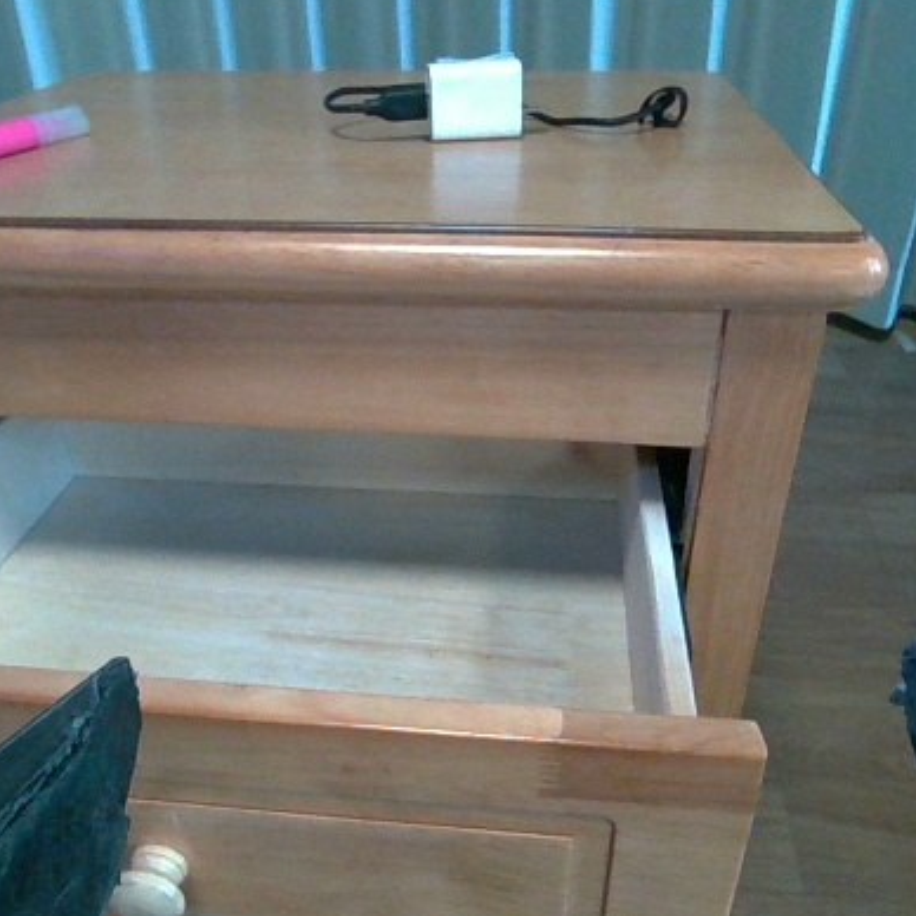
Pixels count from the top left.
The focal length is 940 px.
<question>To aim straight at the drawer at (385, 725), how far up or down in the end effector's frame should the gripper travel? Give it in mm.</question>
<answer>124 millimetres down.</answer>
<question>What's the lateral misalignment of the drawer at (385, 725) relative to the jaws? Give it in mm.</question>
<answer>21 millimetres left.</answer>
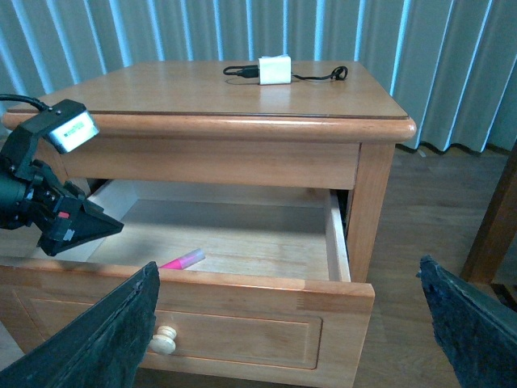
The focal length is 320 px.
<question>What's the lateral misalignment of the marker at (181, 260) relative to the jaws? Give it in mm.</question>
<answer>111 millimetres left.</answer>
